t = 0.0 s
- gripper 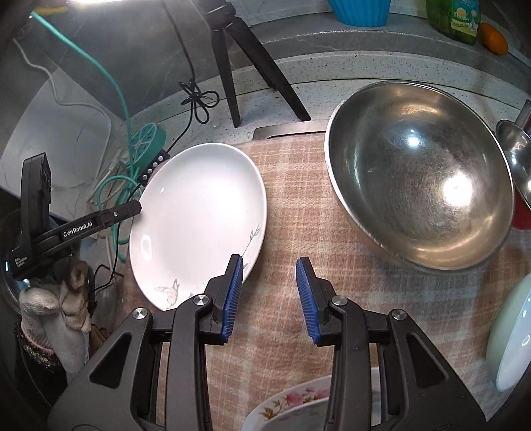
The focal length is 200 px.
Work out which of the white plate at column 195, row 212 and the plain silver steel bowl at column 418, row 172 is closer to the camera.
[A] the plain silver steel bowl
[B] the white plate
A

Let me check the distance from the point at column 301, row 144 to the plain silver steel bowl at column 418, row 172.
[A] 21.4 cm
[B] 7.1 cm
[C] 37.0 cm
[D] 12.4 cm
D

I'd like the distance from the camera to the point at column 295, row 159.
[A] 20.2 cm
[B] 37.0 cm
A

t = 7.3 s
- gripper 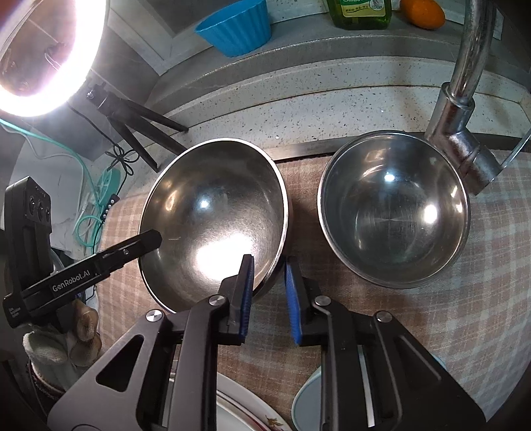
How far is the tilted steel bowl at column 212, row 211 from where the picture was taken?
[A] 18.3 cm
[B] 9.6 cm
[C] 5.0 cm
A

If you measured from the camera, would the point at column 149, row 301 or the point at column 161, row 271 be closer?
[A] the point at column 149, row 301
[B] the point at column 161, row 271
B

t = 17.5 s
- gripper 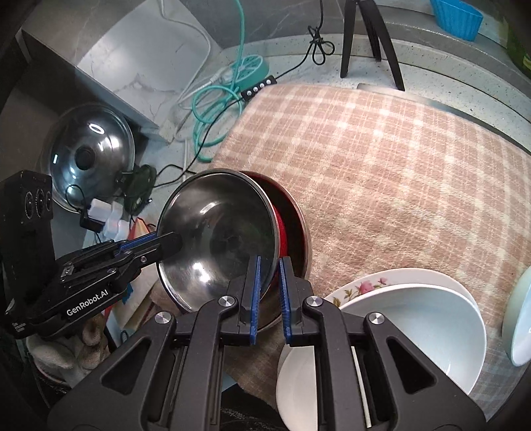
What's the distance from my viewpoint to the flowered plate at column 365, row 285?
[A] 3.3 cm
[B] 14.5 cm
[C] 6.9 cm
B

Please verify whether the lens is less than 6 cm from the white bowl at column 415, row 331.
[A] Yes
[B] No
B

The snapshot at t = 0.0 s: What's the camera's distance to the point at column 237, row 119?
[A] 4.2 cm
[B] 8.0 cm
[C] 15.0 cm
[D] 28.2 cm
D

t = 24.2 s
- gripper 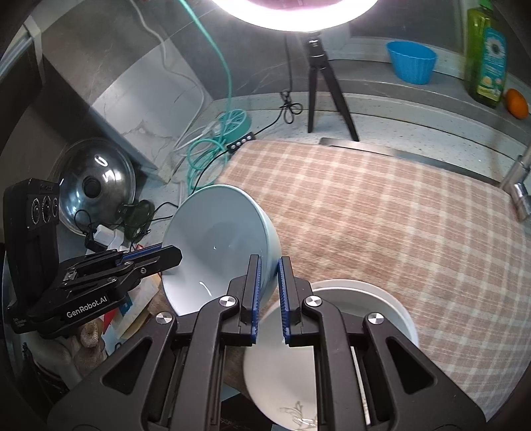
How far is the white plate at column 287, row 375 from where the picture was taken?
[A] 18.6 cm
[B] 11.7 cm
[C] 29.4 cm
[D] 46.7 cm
A

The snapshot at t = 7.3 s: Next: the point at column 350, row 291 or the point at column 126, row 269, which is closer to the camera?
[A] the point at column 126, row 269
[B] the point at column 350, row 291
B

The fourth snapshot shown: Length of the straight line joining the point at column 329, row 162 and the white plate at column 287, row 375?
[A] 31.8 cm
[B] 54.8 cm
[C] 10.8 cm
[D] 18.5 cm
A

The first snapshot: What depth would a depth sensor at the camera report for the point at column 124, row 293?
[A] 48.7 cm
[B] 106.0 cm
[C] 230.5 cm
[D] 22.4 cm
D

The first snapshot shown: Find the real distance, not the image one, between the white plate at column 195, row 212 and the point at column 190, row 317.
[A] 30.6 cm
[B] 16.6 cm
B

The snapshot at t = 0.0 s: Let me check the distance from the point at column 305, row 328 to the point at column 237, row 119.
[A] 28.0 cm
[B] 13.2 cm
A

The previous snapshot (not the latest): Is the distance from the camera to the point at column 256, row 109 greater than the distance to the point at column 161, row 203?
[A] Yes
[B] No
B

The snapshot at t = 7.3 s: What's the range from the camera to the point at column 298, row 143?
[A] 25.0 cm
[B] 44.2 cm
A

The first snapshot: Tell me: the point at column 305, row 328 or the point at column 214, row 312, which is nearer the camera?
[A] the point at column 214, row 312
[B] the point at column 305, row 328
A

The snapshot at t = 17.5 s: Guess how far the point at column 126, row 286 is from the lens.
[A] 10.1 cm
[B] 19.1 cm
A

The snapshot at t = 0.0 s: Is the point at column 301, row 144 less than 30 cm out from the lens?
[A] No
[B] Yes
B

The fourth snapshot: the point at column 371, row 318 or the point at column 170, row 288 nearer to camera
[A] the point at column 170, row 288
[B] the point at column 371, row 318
B

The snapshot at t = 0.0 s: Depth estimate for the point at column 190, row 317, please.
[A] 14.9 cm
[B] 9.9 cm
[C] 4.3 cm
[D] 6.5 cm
D

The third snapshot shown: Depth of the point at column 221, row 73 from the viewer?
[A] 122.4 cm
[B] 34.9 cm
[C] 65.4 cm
B

